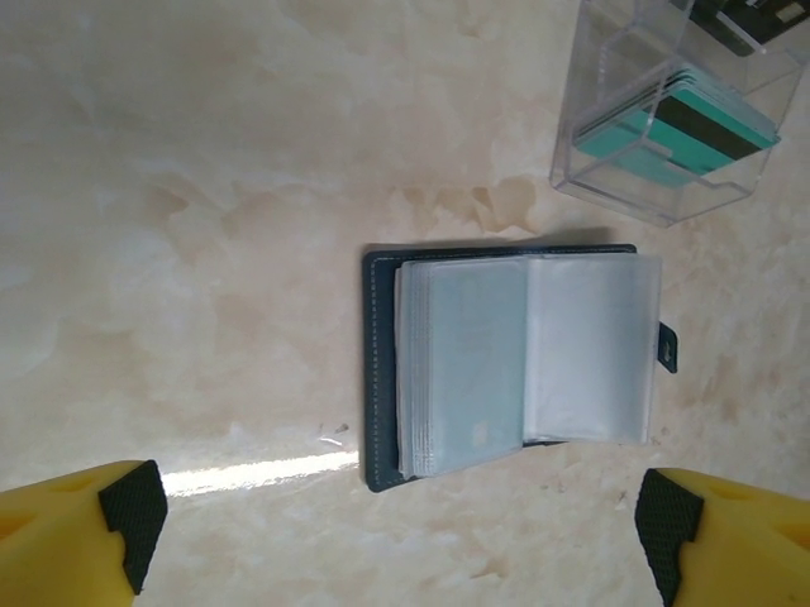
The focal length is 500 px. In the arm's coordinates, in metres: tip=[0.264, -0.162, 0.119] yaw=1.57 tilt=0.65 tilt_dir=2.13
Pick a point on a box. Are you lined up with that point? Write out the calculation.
Box: pixel (608, 190)
Going straight down, the gripper lands at: (242, 369)
Gap right in the picture: about 0.198 m
Gap up in the picture: about 0.077 m
Picture right, in the arm's axes = (cos(yaw), sin(yaw)) = (cos(1.57), sin(1.57)) = (0.001, 1.000)
Picture up, in the arm's axes = (-sin(yaw), cos(yaw)) = (-1.000, 0.001)
Move = gap right * picture right + gap up * picture up = 0.198 * (0.001, 1.000) + 0.077 * (-1.000, 0.001) = (-0.077, 0.198) m
Target = tip + move = (0.264, -0.162) + (-0.077, 0.198) = (0.187, 0.036) m
Length of the move = sqrt((-0.077)^2 + 0.198^2) = 0.212 m
Lined up (within 0.02 m)? 0.212 >= 0.02, so no
